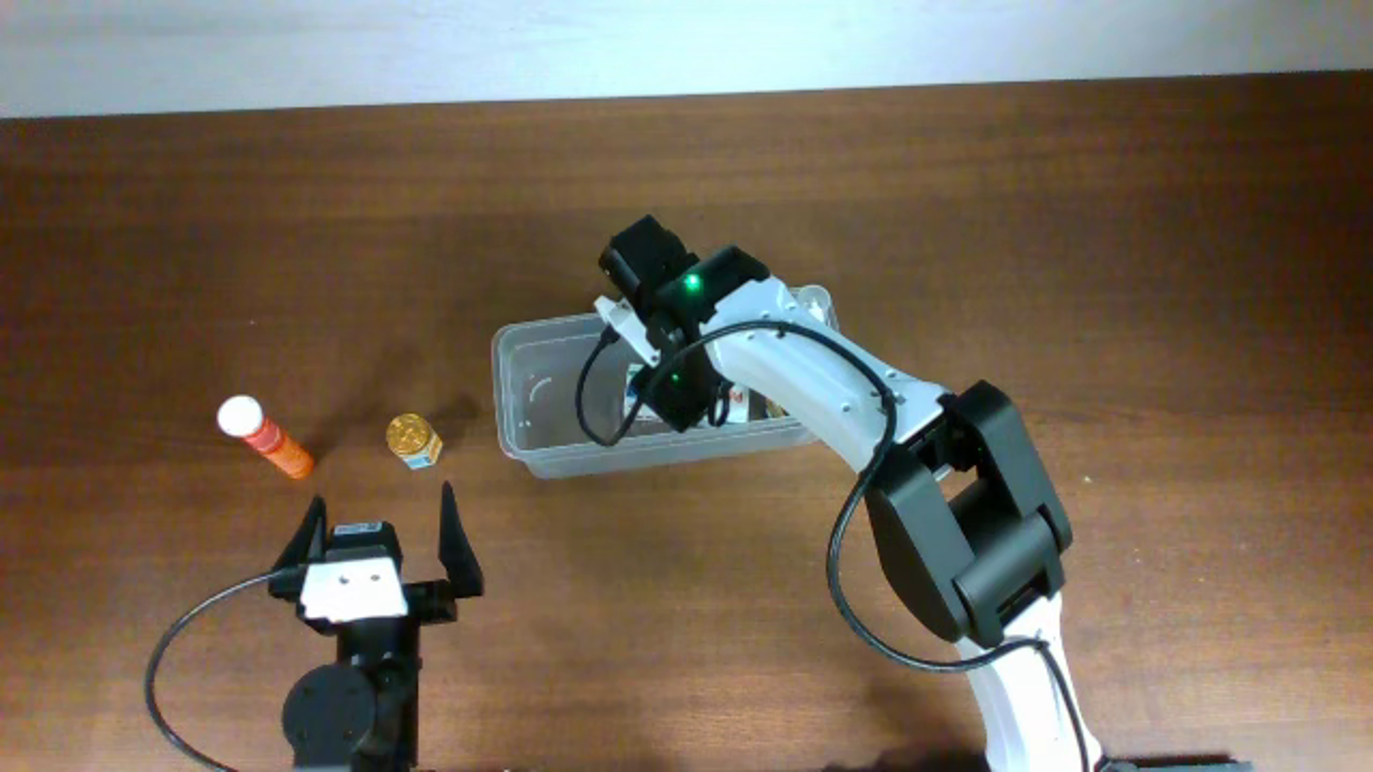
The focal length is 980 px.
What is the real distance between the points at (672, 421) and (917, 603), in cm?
31.4
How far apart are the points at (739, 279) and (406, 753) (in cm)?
38.9
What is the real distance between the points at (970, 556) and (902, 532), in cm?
4.1
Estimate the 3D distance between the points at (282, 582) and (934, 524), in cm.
46.0
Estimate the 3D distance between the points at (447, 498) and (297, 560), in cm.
11.4
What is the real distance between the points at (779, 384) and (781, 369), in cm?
1.8
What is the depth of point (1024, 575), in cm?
54.5
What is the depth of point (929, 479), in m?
0.510
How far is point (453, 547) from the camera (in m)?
0.709
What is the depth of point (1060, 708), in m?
0.622
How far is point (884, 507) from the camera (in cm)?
51.8
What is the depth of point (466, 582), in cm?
73.5
